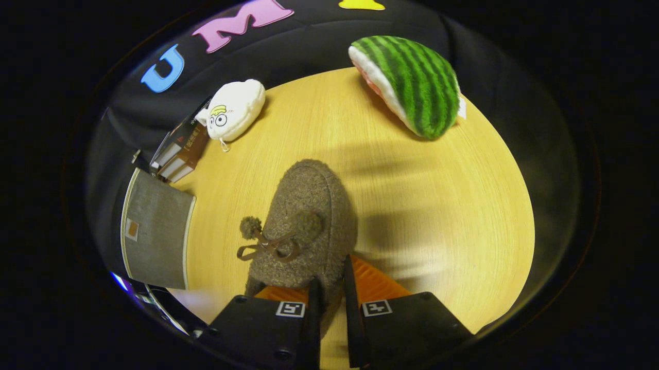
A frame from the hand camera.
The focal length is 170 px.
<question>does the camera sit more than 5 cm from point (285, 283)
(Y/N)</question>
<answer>Y.</answer>
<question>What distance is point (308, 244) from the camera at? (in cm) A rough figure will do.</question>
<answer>The camera is 12 cm from point (308, 244).</answer>
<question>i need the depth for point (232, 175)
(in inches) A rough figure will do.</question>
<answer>Roughly 11 in from the viewpoint.</answer>
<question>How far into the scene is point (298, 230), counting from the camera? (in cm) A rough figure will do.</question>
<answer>Estimated at 12 cm.</answer>
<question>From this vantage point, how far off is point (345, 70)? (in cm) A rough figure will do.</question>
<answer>I'd estimate 34 cm.</answer>
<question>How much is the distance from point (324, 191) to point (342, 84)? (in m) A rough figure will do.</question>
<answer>Around 0.32 m.</answer>
